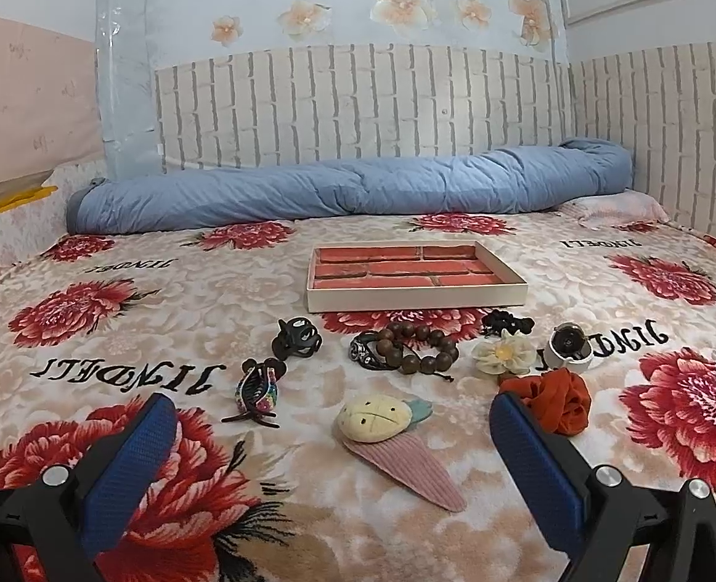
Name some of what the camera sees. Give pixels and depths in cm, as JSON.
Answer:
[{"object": "blanket", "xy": [392, 544], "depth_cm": 19.6}]

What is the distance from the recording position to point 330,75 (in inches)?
52.22

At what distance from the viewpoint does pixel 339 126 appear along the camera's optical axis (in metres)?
1.410

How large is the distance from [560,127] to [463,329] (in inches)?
58.95

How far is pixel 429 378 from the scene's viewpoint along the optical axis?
38.2 centimetres

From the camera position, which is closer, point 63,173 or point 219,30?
point 63,173

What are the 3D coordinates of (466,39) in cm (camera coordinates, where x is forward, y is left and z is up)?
(129.7, -47.2, 104.6)

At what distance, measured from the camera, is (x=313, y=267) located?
654mm

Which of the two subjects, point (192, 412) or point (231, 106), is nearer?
point (192, 412)

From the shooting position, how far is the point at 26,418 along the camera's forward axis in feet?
0.893

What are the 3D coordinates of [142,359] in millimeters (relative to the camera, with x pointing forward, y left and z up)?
(403, 260, -84)

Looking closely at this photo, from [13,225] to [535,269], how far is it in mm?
1320

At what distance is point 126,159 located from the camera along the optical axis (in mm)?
1334

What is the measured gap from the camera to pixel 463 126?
1446mm

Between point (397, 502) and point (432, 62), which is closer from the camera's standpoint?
point (397, 502)

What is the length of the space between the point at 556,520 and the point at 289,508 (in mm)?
209

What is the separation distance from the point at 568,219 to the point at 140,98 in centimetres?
168.0

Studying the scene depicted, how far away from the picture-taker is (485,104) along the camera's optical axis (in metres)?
1.414
